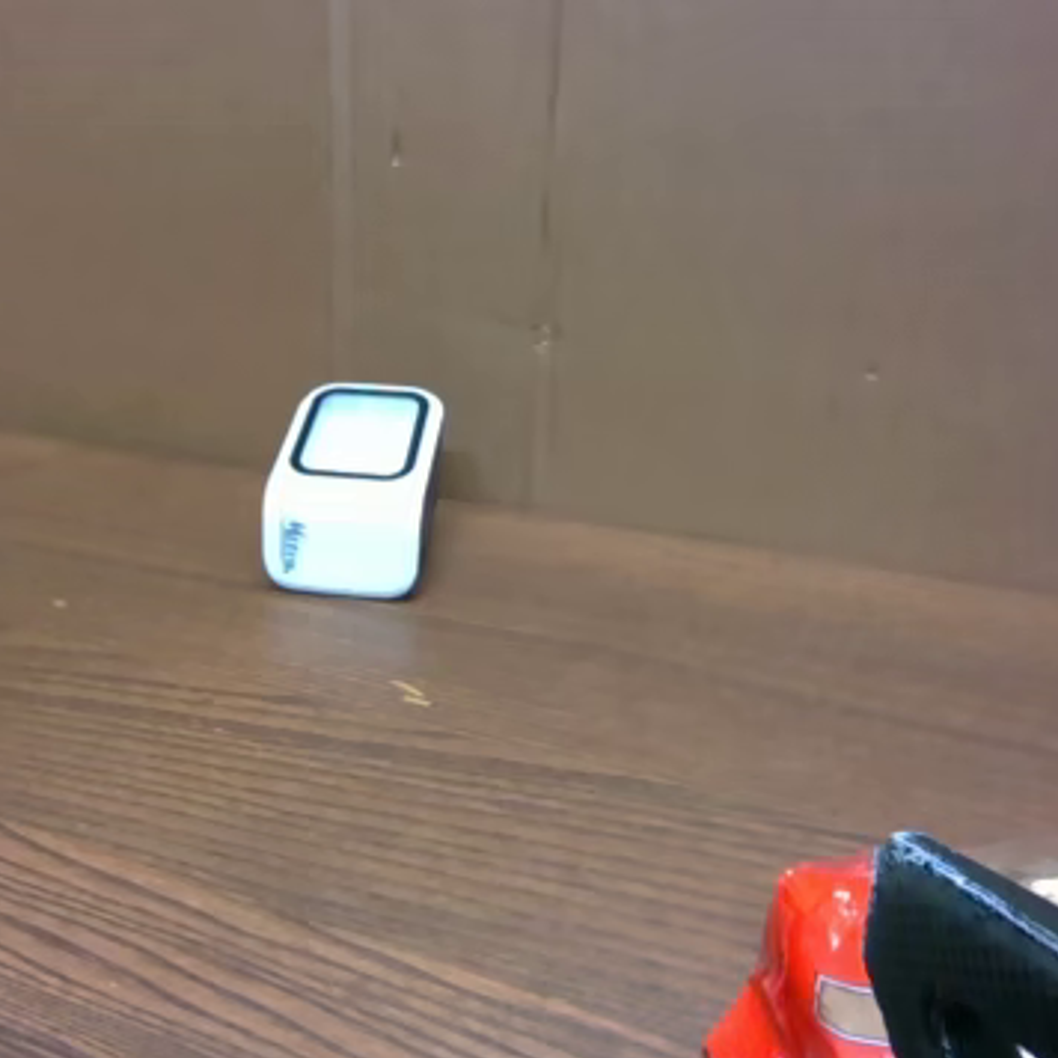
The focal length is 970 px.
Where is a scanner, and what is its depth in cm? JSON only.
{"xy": [355, 488], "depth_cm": 53.4}
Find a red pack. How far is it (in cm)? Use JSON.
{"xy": [827, 967], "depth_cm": 24.9}
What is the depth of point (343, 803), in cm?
39.0
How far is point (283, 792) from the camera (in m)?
0.397
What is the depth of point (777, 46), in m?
0.509
